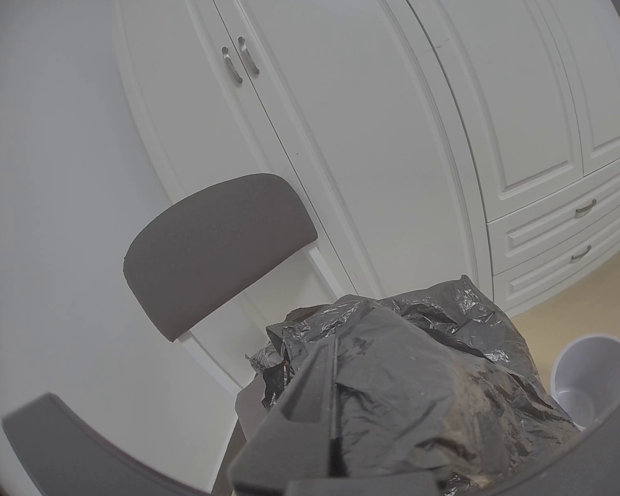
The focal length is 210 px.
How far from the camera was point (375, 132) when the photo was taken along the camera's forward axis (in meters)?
0.397

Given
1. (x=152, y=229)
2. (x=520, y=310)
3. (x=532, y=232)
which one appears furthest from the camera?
(x=520, y=310)

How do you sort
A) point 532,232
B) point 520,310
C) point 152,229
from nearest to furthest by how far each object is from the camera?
point 152,229, point 532,232, point 520,310

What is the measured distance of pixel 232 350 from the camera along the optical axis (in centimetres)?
76.6

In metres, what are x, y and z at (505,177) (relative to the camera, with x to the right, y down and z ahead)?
(0.474, -0.169, 0.361)

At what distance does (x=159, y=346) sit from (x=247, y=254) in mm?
514

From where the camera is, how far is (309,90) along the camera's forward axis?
1.258ft

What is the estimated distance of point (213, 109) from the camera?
1.446 feet

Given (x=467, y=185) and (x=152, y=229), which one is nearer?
(x=152, y=229)

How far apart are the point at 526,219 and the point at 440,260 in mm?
281

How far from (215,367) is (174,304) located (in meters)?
0.155

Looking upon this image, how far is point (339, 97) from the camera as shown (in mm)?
379

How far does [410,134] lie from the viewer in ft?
1.248

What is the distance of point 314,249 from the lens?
51.5 centimetres

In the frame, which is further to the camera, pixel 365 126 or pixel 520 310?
pixel 520 310

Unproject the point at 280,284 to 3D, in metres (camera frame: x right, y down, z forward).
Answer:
(-0.089, 0.110, 0.635)

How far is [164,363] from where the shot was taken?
0.581 metres

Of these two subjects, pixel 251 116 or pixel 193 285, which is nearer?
pixel 193 285

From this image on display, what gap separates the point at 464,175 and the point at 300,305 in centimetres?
58.5

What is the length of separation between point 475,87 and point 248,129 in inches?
21.01

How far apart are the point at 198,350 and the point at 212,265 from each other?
172mm

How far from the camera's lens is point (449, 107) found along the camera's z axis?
33.1 centimetres

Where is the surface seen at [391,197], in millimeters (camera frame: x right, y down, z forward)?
(188, -116, 454)
